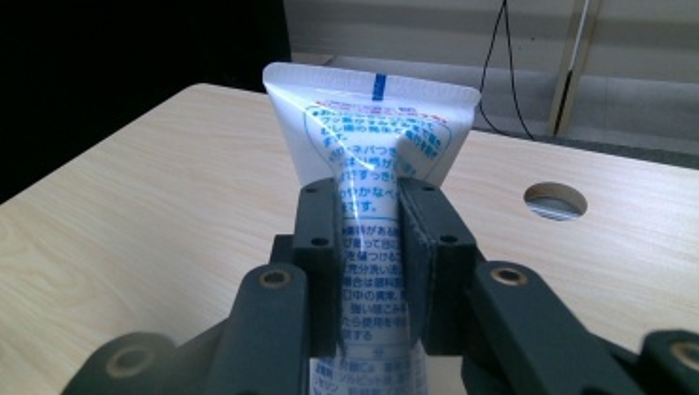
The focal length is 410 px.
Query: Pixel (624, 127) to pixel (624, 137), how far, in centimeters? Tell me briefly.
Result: Taking depth into account, pixel (624, 127) and pixel (624, 137) are 3.6 cm apart.
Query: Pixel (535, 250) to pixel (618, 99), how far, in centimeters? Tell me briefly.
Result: Taking depth into account, pixel (535, 250) and pixel (618, 99) are 139.3 cm apart.
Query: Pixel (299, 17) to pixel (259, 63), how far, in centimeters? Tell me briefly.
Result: Taking depth into account, pixel (299, 17) and pixel (259, 63) are 54.2 cm apart.
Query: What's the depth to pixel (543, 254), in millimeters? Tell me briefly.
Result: Measured from the camera, pixel (543, 254) is 330 mm away.
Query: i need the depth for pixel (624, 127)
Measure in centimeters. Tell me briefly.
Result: Relative to the camera, pixel (624, 127) sits at a depth of 148.3 cm.
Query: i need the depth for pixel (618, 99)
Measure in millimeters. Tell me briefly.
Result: In camera coordinates, pixel (618, 99) has a depth of 1431 mm.
